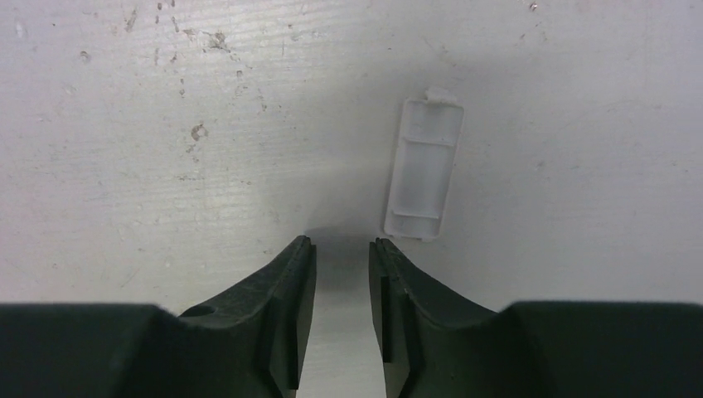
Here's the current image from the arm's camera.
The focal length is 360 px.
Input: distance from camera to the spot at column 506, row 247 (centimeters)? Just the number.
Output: 15.6
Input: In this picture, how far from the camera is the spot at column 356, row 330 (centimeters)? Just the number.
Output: 16.7
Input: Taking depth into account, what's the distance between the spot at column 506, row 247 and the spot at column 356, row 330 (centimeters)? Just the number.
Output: 7.7
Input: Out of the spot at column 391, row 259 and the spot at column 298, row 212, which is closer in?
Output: spot at column 391, row 259
